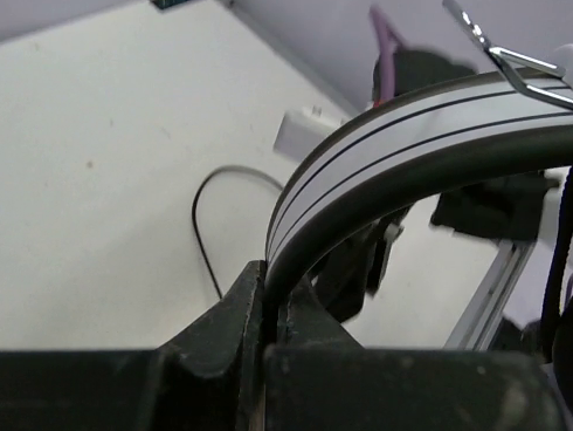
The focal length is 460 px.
As seen in the photo, which lies farther from the camera: the surface at column 243, row 422 or the surface at column 139, row 90?
[A] the surface at column 139, row 90
[B] the surface at column 243, row 422
-> A
As seen in the photo, which lies farther from the camera: the surface at column 534, row 235 or the surface at column 41, row 309?
[A] the surface at column 41, row 309
[B] the surface at column 534, row 235
-> A
As seen in the photo, which lies farther from the camera: the surface at column 339, row 340 or the surface at column 202, row 210?
[A] the surface at column 339, row 340
[B] the surface at column 202, row 210
-> B
Between the surface at column 243, row 422 and the surface at column 534, row 235, how far is it?
[A] 317 millimetres
[B] 178 millimetres
[C] 565 millimetres
-> A
